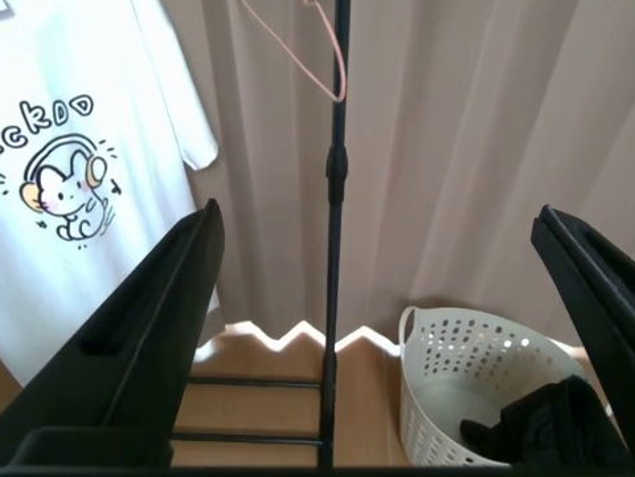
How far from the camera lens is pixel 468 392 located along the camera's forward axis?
3.973ft

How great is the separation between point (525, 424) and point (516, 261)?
432 millimetres

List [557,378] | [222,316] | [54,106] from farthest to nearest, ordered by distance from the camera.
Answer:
[222,316] → [557,378] → [54,106]

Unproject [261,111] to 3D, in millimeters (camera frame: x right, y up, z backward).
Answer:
(-110, 257, -872)

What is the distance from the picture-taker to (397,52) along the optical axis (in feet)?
2.514

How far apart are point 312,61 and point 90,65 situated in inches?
14.42

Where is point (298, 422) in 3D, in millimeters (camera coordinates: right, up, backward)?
(-49, -509, -1180)

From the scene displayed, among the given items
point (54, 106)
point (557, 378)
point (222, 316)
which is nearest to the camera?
point (54, 106)

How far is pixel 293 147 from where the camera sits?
929 millimetres

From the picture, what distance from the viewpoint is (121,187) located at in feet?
2.585

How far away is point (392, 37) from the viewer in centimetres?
74.6

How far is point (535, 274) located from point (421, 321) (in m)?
0.362

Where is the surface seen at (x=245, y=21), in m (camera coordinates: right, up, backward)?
(-0.123, 0.379, -0.750)

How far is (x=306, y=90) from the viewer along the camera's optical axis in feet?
2.731

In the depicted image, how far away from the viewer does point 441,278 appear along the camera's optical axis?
3.809 feet

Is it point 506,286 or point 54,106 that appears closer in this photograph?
point 54,106

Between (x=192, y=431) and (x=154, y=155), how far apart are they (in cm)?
76.4

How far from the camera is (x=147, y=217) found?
84.5 cm

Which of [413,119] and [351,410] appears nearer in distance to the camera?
[413,119]

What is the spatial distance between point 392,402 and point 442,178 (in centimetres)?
68.6

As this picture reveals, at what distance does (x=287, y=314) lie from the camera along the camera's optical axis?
132.9 centimetres

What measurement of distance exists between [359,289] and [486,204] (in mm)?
431

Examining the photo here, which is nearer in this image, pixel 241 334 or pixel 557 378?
pixel 557 378
